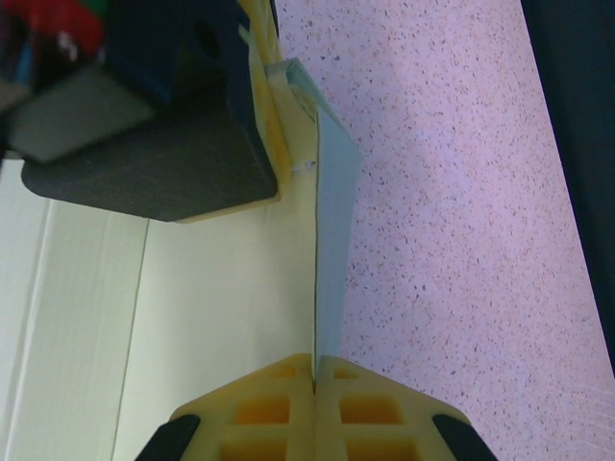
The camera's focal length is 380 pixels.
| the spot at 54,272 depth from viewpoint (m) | 0.15 |
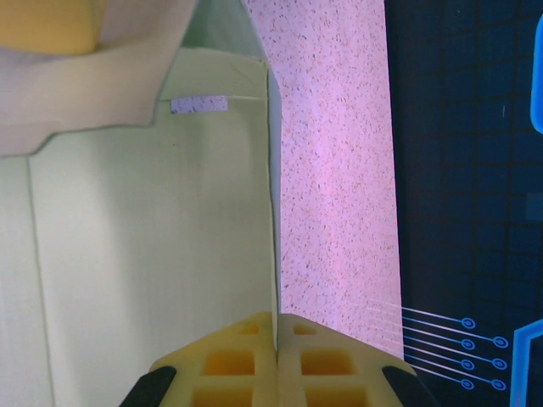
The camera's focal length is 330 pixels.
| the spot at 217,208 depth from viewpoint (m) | 0.21 |
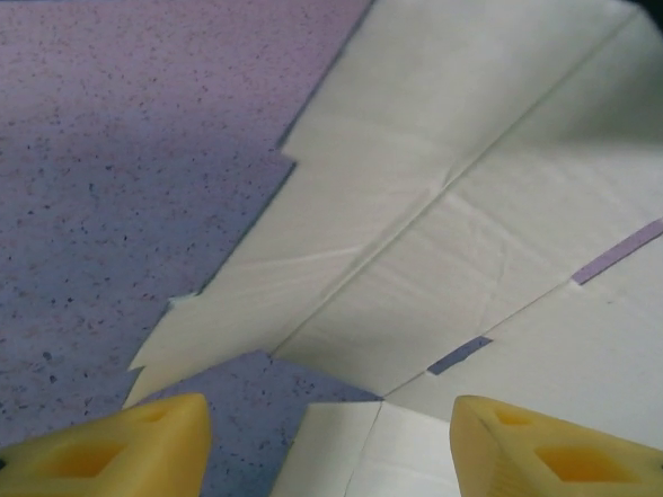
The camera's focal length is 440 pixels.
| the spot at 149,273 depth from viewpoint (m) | 0.24 |
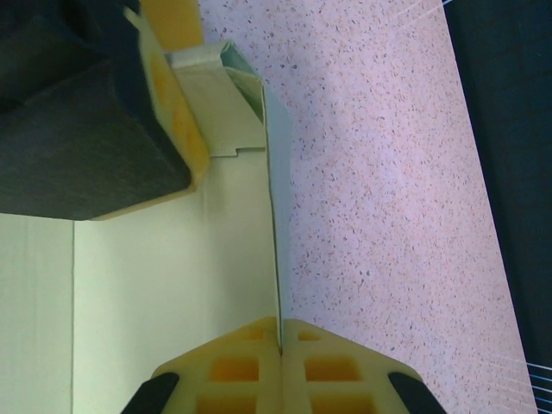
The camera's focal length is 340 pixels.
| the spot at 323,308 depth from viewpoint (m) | 0.24 |
